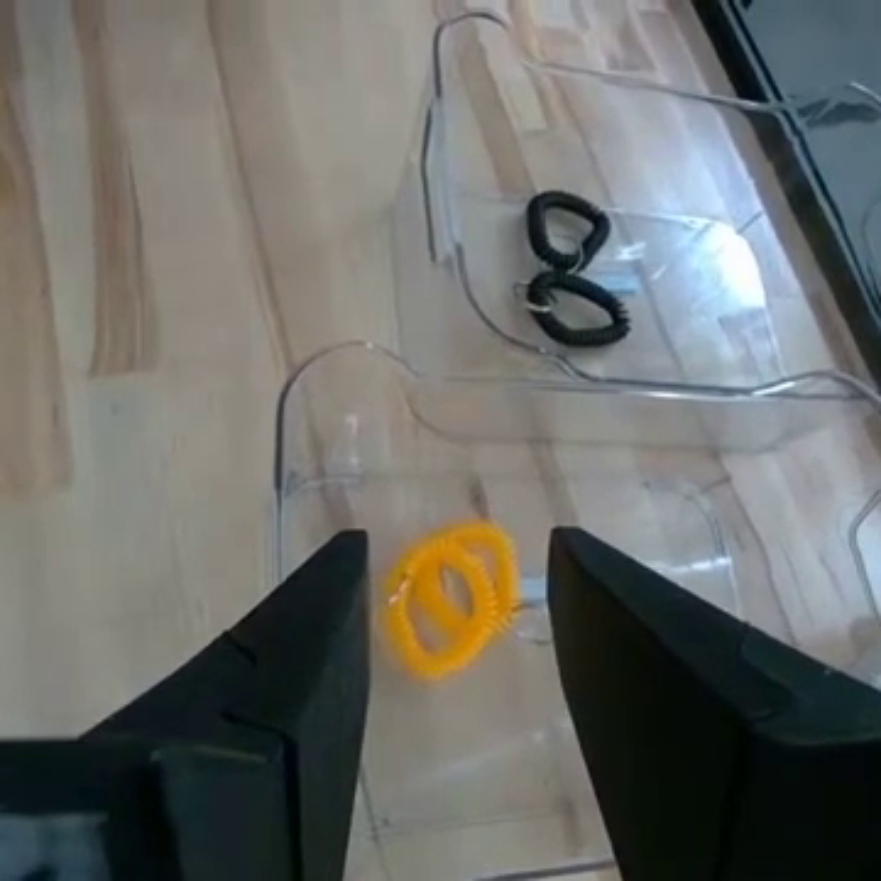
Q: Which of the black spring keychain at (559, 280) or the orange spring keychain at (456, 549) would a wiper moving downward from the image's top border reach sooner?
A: the black spring keychain
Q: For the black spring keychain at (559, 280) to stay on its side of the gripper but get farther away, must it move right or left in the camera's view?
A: right
